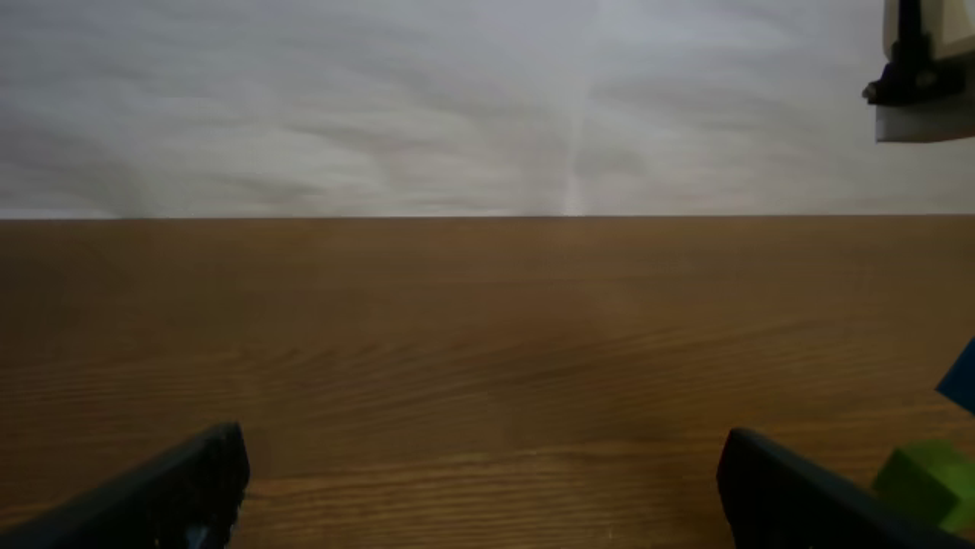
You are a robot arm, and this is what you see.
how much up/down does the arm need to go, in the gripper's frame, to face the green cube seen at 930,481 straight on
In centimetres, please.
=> 10 cm down
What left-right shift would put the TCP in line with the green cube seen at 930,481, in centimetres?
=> 19 cm right
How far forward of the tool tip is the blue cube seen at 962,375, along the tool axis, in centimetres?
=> 8 cm
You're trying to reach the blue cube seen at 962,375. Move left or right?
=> right
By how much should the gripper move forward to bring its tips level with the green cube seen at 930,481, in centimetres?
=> 9 cm
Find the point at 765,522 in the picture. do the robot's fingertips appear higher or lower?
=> higher
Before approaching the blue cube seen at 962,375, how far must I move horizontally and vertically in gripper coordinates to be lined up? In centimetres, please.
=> 17 cm right and 4 cm down
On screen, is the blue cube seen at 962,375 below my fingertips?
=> no
